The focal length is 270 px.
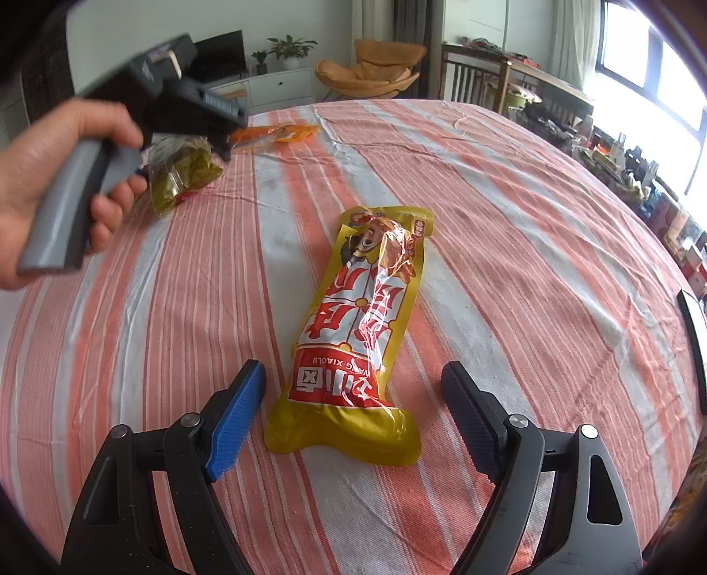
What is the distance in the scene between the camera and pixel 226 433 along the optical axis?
0.07m

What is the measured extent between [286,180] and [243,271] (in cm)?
11.2

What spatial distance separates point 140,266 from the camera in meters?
0.17

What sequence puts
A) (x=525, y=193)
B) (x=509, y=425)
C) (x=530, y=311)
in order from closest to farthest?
1. (x=509, y=425)
2. (x=530, y=311)
3. (x=525, y=193)

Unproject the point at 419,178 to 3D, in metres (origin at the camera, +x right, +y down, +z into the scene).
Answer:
(0.063, -0.104, 0.228)

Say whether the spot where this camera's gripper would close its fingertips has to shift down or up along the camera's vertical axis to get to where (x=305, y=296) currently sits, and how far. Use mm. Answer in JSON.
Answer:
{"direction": "up", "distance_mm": 34}

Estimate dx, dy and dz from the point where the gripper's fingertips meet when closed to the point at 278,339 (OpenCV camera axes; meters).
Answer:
(-0.037, -0.013, 0.002)

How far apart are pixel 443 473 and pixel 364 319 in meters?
0.08

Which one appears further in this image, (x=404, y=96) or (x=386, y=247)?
(x=404, y=96)

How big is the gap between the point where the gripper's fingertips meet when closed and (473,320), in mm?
69

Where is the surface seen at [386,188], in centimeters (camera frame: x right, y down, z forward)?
(3.0, -8.7, 21.5)

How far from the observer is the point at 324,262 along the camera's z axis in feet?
0.53

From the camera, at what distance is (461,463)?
91mm

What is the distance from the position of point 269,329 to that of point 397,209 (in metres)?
0.11

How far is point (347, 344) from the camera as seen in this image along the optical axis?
105mm

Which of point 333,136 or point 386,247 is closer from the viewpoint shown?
point 386,247

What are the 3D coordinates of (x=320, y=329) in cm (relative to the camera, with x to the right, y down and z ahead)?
(-1.2, 1.5, 10.9)

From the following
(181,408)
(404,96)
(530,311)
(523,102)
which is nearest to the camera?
(181,408)

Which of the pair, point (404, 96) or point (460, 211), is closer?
point (460, 211)

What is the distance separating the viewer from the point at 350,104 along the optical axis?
0.41 metres

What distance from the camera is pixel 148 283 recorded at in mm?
155

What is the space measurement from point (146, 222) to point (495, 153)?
0.41 meters

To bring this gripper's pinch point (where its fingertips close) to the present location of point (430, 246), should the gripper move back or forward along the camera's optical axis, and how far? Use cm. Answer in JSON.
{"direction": "forward", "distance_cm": 4.2}

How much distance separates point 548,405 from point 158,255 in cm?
27.4

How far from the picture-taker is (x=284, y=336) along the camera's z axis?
13.2 centimetres

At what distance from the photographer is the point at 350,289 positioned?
0.404 ft

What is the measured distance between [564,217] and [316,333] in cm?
26.1
